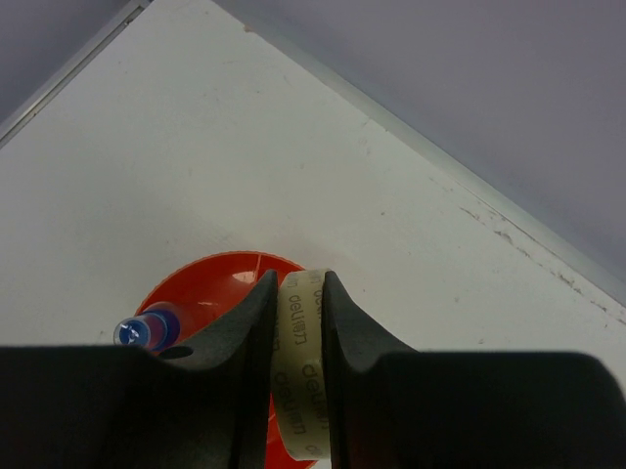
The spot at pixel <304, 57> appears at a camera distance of 38.9 cm.
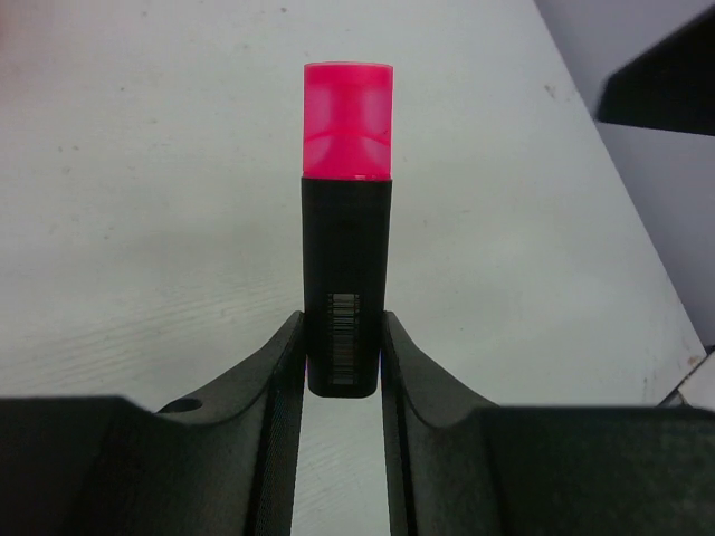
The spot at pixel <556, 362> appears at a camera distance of 43.2 cm.
